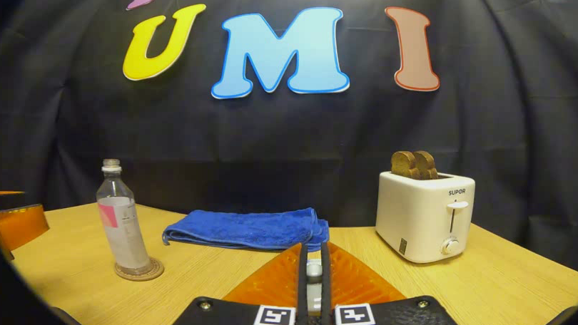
(1) So which is further, point <231, 309> or point <463, 136>?
Solution: point <463, 136>
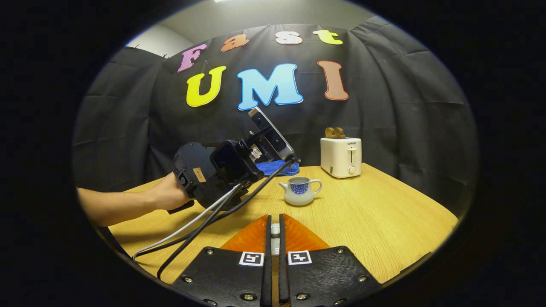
(2) So which is further, point <188, 76> or point <278, 204>?
Solution: point <188, 76>
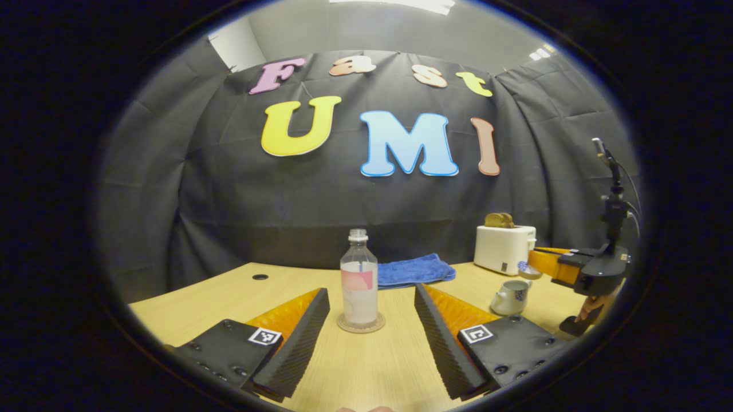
(3) So which is further, the round brown coaster located at <360, 325> or the folded blue towel located at <417, 269>?
Solution: the folded blue towel
